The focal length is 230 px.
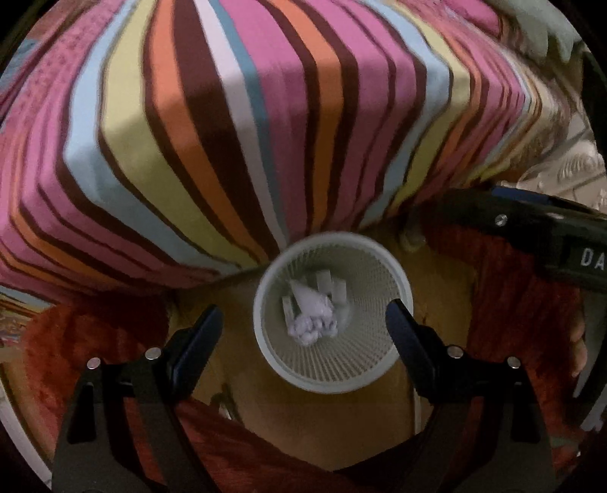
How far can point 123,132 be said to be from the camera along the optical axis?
3.80 inches

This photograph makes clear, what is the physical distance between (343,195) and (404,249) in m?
0.41

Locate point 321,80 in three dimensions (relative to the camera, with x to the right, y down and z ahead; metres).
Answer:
(0.012, -0.105, 0.120)

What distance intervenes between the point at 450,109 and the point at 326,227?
0.23m

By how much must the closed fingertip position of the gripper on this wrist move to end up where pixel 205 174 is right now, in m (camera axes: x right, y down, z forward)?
(-0.069, -0.086, 0.021)

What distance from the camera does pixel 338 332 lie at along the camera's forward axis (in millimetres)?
536

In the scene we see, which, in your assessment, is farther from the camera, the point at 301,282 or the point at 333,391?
the point at 301,282

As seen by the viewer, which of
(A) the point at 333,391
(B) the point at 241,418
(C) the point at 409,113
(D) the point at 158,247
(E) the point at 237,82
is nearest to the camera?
(E) the point at 237,82

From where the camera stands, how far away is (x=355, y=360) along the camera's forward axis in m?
0.39

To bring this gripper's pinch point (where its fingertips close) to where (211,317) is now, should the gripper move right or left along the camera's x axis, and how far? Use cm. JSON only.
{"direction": "left", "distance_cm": 4.1}

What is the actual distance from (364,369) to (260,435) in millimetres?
379

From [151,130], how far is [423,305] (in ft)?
2.20

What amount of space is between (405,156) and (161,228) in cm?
26.0

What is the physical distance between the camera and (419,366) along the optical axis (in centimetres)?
7.1

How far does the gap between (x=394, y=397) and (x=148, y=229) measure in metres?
0.67

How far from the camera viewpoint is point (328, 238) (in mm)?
348

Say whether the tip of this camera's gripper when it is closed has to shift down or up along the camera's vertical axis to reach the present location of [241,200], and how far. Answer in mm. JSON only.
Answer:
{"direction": "up", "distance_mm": 76}

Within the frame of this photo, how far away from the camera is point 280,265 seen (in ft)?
1.07

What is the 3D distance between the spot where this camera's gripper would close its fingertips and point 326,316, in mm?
328

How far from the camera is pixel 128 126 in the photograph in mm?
96

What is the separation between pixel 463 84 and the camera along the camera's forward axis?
14.2 centimetres

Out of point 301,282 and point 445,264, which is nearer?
point 301,282

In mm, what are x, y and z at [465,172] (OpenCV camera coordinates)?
(299, -137, 340)

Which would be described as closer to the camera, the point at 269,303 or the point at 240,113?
the point at 240,113

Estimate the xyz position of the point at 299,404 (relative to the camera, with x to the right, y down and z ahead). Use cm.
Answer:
(-0.9, 39.7, 49.2)

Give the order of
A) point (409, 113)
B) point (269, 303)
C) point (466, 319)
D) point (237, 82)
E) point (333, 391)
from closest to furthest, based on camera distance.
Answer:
point (237, 82)
point (409, 113)
point (333, 391)
point (269, 303)
point (466, 319)

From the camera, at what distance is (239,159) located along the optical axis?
153 millimetres
